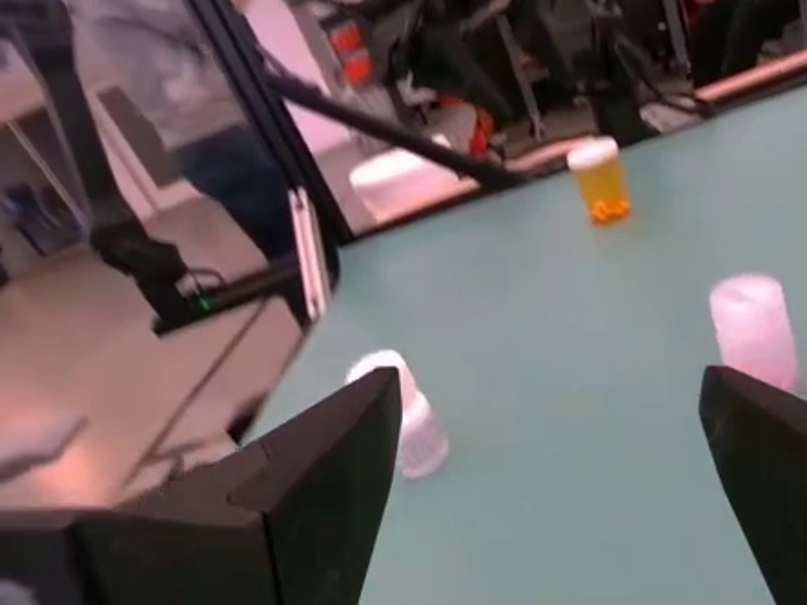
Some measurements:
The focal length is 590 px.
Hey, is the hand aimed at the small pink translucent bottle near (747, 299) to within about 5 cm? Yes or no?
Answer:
No.
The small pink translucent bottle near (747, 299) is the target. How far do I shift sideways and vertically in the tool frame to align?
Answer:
Right 10.3 cm and down 4.2 cm.
